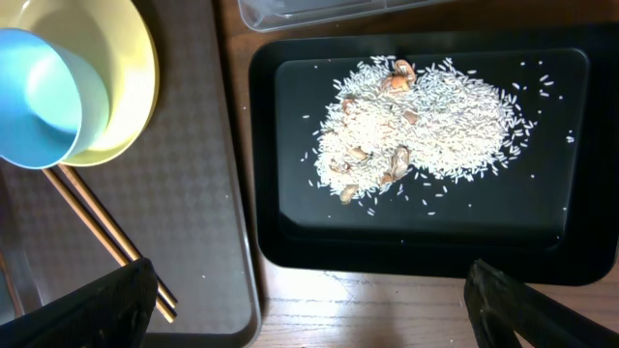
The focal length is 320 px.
The forward offset of the yellow plate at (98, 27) from the gripper's fingertips along the approach axis is 25 centimetres.
In the camera picture, the vertical way to aim at the yellow plate is up.
Measured left/right from the fingertips, the yellow plate sits 20 centimetres to the left.
